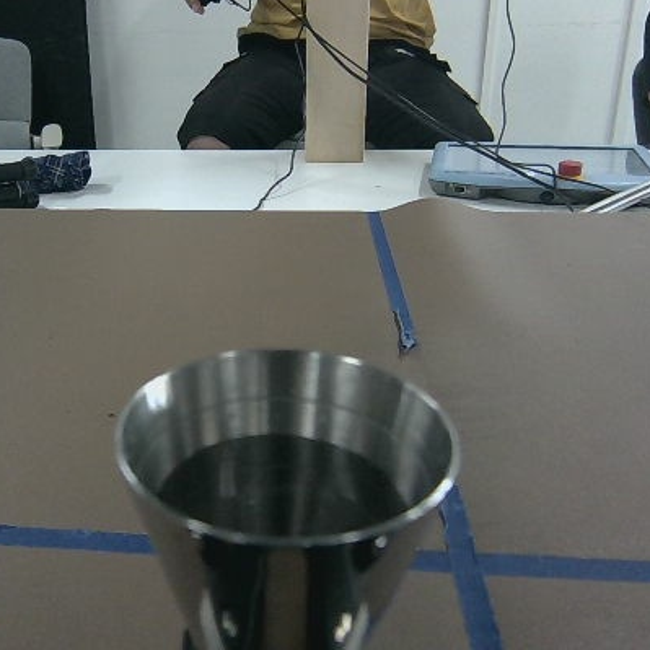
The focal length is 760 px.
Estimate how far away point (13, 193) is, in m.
0.988
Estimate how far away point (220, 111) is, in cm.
139.3
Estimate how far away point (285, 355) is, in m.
0.239
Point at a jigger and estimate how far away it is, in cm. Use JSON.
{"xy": [289, 474], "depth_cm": 22.9}
